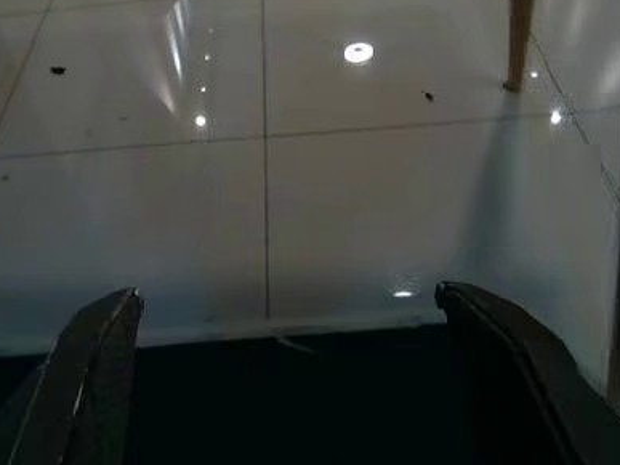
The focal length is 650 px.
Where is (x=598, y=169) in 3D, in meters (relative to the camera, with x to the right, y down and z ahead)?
(0.451, -0.101, 1.091)

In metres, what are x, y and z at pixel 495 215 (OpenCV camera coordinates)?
(0.281, -0.026, 1.041)

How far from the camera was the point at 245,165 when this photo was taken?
1.149 metres

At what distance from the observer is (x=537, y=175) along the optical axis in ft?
3.578

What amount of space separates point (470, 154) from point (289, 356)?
479 millimetres

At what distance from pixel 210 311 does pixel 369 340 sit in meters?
0.229

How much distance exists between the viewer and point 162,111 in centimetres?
126.4

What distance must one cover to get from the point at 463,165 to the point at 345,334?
1.243 feet

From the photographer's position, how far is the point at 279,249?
102.2 cm

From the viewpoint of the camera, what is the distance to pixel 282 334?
91.9 centimetres

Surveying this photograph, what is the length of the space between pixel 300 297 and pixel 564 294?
14.16 inches

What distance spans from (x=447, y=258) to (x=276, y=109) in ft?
1.490

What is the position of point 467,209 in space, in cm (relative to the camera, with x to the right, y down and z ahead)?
(24.1, -3.7, 105.2)

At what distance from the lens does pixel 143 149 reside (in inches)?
47.08

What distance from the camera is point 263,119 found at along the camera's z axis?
122.8 centimetres

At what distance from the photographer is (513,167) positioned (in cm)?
110.5

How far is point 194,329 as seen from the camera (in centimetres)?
93.3
